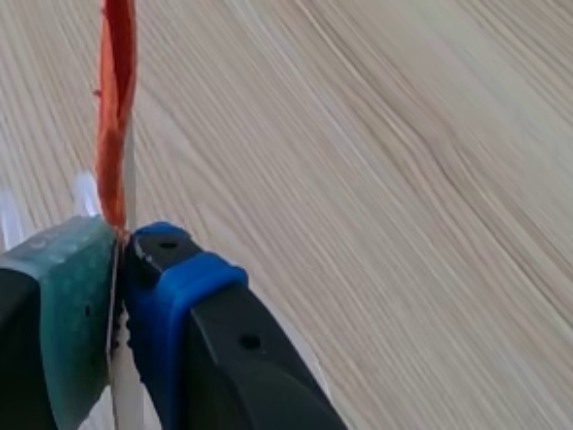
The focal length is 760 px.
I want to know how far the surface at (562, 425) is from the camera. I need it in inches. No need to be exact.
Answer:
That's 11 in.
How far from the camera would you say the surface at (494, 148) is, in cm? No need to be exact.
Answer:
About 35 cm.
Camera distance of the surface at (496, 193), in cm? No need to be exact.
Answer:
Maybe 33 cm.
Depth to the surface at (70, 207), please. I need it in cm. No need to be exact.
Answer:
That's 30 cm.
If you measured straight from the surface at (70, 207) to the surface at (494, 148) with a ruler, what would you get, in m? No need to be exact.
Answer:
Looks like 0.18 m.
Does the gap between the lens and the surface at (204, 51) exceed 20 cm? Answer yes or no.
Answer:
yes
